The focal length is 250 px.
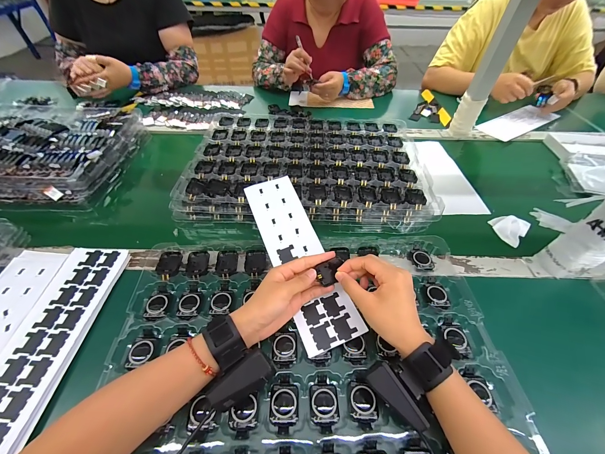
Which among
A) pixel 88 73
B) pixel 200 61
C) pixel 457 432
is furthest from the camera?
pixel 200 61

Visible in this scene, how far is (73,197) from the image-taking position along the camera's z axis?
515mm

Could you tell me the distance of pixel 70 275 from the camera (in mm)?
396

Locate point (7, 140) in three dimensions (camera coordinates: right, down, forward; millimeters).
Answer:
(-633, -186, 546)

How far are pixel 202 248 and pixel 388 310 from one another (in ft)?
1.014

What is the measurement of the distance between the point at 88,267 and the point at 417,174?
61.8cm

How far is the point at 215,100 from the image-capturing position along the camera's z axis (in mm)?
828

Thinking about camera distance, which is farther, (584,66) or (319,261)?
(584,66)

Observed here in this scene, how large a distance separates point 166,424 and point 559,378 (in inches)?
23.70

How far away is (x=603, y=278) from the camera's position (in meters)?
0.403

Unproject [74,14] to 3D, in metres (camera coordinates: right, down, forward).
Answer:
(-0.785, -0.729, 0.874)

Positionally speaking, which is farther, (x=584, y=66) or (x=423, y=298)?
(x=584, y=66)

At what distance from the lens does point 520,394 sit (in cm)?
29.2

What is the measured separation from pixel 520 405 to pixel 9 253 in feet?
2.474

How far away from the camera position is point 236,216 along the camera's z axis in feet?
1.584

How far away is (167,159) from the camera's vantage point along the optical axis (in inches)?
42.33

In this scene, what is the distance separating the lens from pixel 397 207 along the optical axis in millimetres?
461

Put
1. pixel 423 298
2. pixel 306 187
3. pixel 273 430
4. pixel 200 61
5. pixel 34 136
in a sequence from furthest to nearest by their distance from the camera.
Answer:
pixel 200 61
pixel 34 136
pixel 306 187
pixel 423 298
pixel 273 430

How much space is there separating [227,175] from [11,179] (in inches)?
16.40

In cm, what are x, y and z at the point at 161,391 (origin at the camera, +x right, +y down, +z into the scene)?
(-13.9, 16.2, 25.1)

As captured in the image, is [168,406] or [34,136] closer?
[168,406]

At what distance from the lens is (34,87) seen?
0.870 m

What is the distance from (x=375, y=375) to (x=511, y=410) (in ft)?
0.529
